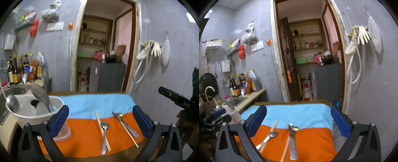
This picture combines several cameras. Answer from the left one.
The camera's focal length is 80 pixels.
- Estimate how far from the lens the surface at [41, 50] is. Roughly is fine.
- It's about 53 centimetres away.
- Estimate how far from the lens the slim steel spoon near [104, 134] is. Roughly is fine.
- It's about 21 centimetres away.
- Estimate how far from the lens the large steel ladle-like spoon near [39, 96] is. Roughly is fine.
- It's about 13 centimetres away.
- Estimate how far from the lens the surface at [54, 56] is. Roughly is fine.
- It's about 60 centimetres away.
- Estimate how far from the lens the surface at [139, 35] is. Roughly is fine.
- It's about 73 centimetres away.
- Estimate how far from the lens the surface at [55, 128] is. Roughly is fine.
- It's about 6 centimetres away.
